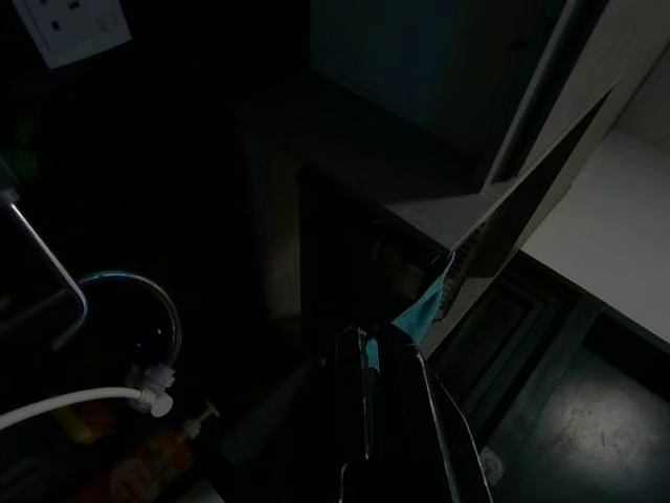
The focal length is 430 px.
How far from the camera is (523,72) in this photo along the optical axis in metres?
0.31

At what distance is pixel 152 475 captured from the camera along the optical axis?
0.65 metres

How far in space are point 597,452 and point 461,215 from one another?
848 mm

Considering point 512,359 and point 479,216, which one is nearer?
point 479,216

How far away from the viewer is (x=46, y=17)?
32.8 centimetres

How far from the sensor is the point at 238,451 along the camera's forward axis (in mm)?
835

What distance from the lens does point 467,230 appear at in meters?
0.37

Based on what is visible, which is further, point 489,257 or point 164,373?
point 489,257

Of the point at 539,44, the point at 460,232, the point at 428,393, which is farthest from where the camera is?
the point at 460,232

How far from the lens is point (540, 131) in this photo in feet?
1.13

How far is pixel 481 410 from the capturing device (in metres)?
0.96

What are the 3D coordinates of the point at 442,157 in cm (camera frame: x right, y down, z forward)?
(10.4, -9.7, 41.9)

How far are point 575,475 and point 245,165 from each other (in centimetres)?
93.1

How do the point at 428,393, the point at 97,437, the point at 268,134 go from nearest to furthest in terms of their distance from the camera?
the point at 428,393, the point at 268,134, the point at 97,437

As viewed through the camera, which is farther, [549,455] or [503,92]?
[549,455]

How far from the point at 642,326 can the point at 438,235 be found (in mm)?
841

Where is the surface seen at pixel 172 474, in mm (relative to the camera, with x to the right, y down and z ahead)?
(-267, 351, 668)

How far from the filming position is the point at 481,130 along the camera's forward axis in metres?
0.39

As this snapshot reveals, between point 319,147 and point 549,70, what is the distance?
21.9cm

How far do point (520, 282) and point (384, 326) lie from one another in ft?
3.71

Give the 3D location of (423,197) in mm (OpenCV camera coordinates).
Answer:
(79, -53, 391)

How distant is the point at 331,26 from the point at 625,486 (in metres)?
1.05

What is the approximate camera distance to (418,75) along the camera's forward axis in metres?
0.40
